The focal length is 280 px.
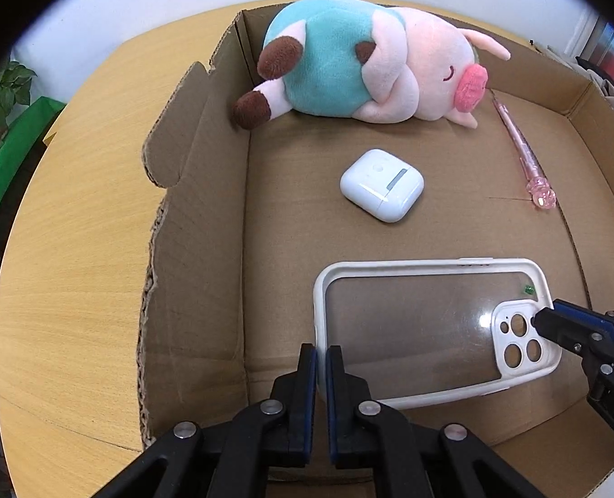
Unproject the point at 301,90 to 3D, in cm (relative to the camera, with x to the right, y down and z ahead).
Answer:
(-0.5, -11.1, 17.2)

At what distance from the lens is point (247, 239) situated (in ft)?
0.53

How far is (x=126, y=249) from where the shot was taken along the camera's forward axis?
0.17 m

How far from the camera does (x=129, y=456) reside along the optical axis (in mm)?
114

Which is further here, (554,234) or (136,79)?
(136,79)

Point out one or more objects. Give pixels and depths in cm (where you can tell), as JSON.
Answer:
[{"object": "white earbud case", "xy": [382, 185], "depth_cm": 15.6}, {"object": "white-rimmed clear phone case", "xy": [432, 328]}, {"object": "wooden table", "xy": [70, 260]}, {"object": "cardboard box", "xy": [210, 219], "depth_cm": 13.3}, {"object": "pink pen", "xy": [527, 156], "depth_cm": 18.8}, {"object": "plush pig", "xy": [364, 66], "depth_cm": 14.8}]

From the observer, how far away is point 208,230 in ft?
0.42

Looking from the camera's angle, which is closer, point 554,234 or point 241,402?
point 241,402

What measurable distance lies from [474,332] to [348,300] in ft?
0.25

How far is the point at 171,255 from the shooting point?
98mm

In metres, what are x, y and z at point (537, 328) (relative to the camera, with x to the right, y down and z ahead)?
(0.144, 0.045, 0.124)

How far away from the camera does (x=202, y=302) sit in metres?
0.11

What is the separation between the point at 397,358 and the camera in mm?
130

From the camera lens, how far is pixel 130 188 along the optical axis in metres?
0.20

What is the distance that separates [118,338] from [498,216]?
27.7 cm

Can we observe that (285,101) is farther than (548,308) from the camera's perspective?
Yes

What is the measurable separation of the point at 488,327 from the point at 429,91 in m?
0.16

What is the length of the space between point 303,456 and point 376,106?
21.0cm
